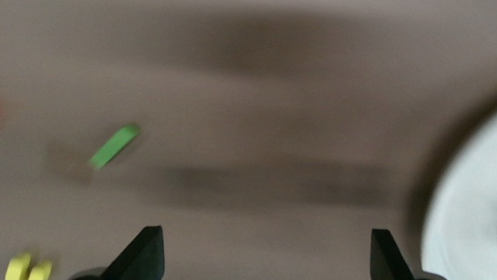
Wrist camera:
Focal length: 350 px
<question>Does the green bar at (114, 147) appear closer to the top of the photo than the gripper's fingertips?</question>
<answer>yes</answer>
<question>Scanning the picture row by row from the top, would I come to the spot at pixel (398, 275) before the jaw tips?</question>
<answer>no</answer>
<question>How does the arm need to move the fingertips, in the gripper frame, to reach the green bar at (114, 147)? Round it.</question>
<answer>left 9 cm, up 3 cm, forward 4 cm</answer>
